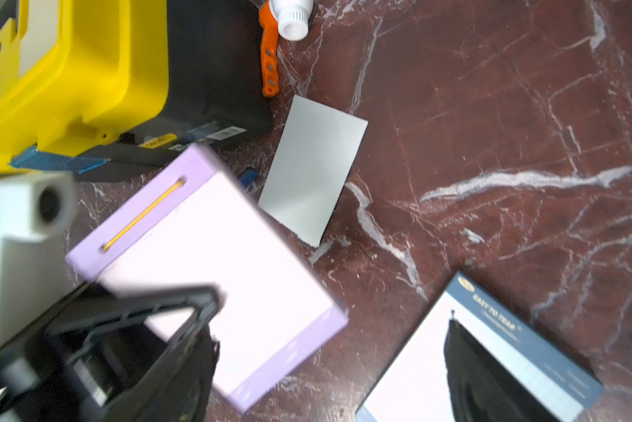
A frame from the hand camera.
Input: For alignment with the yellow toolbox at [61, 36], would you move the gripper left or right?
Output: left
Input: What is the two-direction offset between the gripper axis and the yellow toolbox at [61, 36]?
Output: left 0.158 meters and up 0.081 meters
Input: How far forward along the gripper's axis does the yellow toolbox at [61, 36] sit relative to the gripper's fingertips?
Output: 0.120 meters
